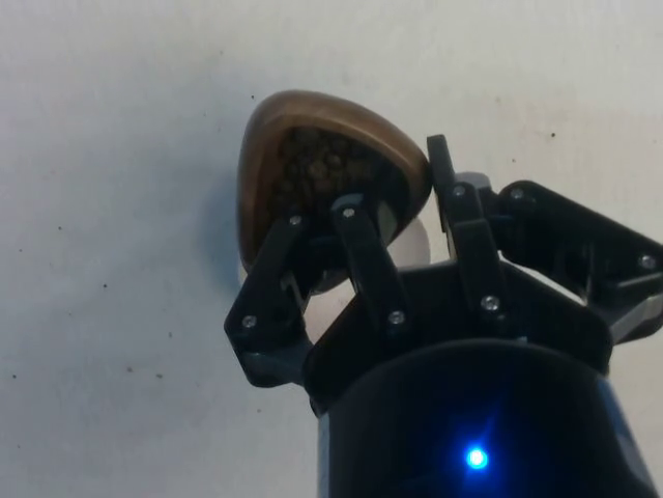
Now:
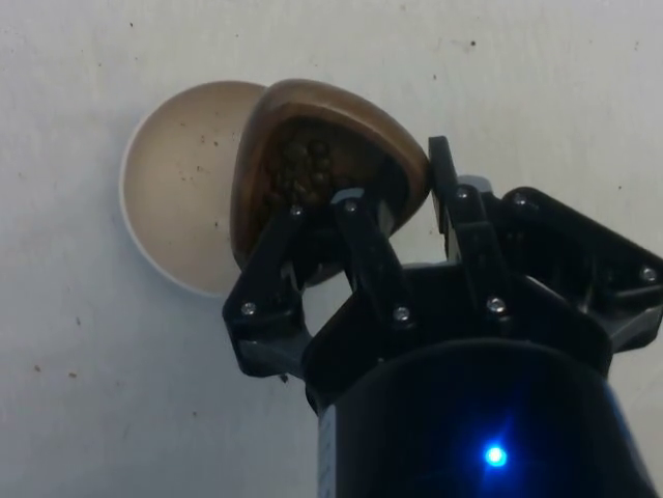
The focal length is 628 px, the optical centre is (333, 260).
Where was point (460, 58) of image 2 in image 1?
[539, 144]
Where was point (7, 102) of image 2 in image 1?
[129, 151]
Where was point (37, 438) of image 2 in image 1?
[123, 421]
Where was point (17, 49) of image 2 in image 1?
[143, 106]
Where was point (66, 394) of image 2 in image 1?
[152, 389]
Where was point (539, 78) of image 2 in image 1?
[604, 166]
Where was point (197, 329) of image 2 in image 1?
hidden
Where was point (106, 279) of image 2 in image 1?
[198, 302]
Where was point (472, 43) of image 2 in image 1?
[553, 132]
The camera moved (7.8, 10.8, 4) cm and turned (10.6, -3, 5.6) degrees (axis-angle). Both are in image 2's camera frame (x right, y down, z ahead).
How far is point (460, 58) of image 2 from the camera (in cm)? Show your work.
In image 1: (539, 144)
Lens distortion: small
Corrected for the turn = (539, 144) rotated by (-10.6, 3, -5.6) degrees = (565, 239)
Parallax in y = 239 - 58 = 181 px
Pixels from centre = 239 - 260 = -21 px
Depth = (focal length * move down - pixels from centre * move ahead) / parallax = (628 * 10.8 - (-21) * 4) / 181 = (6782.4 - (-84)) / 181 = 6866.4 / 181 = 37.9 cm
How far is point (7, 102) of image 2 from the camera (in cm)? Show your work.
In image 1: (129, 151)
Lens distortion: small
Corrected for the turn = (129, 151) rotated by (-10.6, 3, -5.6) degrees = (163, 287)
Parallax in y = 287 - 102 = 185 px
Pixels from centre = 287 - 260 = 27 px
Depth = (focal length * move down - pixels from centre * move ahead) / parallax = (628 * 10.8 - 27 * 4) / 185 = (6782.4 - 108) / 185 = 6674.4 / 185 = 36.1 cm
